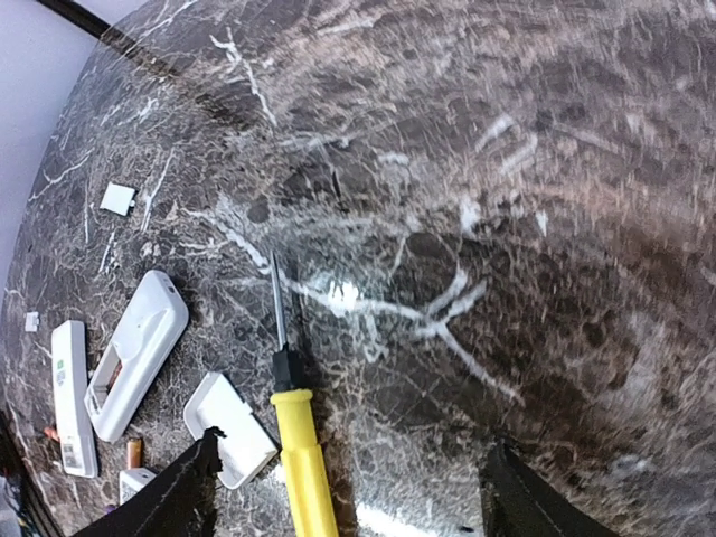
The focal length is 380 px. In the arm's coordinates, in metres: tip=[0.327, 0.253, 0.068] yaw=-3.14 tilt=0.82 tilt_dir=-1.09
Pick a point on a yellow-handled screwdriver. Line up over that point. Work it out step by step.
Yellow-handled screwdriver: pixel (302, 455)
Where the gripper would land: (414, 431)
Gap right in the image ≈ -0.043 m
Gap up in the image ≈ -0.011 m
Image right, in the arm's axes = (cos(yaw), sin(yaw)) = (cos(-3.14), sin(-3.14)) = (-1.000, -0.002)
Image up, in the arm's axes = (-sin(yaw), cos(yaw)) = (0.002, -1.000)
Move = gap right × image right + gap up × image up = -0.043 × (-1.000, -0.002) + (-0.011) × (0.002, -1.000) = (0.043, 0.011) m
New position = tip + move = (0.327, 0.253) + (0.043, 0.011) = (0.370, 0.264) m
Distance to move = √(0.043² + 0.011²) = 0.044 m
Lined up before the move (within 0.02 m)? 0.044 ≥ 0.02, so no
